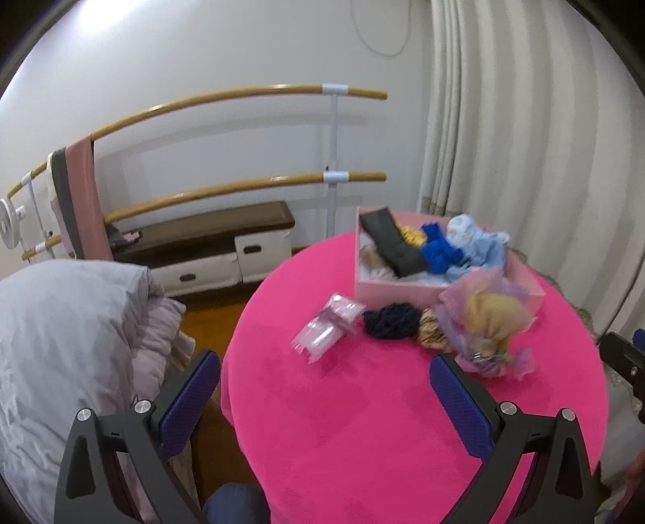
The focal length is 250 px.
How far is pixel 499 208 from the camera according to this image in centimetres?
104.4

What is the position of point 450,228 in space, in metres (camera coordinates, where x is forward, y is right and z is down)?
(0.392, 0.221, -0.092)

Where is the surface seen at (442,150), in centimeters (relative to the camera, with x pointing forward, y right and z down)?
(123.7, 71.2, -78.1)

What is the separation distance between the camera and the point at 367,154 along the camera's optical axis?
4.860 feet

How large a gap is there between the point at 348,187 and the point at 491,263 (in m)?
1.402

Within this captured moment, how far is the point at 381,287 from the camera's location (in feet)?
0.933

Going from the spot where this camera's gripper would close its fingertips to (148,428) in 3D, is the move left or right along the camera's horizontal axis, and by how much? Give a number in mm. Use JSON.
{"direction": "left", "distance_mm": 55}

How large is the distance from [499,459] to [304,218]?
165.9cm

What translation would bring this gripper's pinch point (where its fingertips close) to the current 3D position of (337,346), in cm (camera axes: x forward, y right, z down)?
(13.7, 1.6, 3.5)

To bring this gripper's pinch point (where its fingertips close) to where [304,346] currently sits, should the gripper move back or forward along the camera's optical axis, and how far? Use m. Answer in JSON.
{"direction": "forward", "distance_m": 0.109}

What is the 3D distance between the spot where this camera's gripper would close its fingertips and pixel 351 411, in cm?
11.5

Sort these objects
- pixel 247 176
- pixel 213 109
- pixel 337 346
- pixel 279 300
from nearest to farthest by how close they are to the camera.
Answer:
1. pixel 337 346
2. pixel 279 300
3. pixel 213 109
4. pixel 247 176

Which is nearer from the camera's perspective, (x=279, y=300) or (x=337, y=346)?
(x=337, y=346)

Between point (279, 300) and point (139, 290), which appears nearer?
point (279, 300)

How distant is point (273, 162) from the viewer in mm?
1354

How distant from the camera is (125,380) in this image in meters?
0.319

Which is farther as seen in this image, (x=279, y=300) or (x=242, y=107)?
(x=242, y=107)

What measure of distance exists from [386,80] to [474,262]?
4.950ft

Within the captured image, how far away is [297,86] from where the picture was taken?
890mm

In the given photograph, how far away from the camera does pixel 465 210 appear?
4.238 feet

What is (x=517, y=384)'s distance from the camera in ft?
0.665

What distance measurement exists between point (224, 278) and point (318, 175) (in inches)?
29.02

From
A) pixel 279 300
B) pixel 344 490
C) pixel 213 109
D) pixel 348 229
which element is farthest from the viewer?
pixel 348 229

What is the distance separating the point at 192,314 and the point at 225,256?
42.2cm

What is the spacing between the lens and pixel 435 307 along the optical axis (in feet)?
0.862

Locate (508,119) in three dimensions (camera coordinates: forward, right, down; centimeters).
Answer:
(78.6, 92.3, -80.4)

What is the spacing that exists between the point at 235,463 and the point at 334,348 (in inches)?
32.24
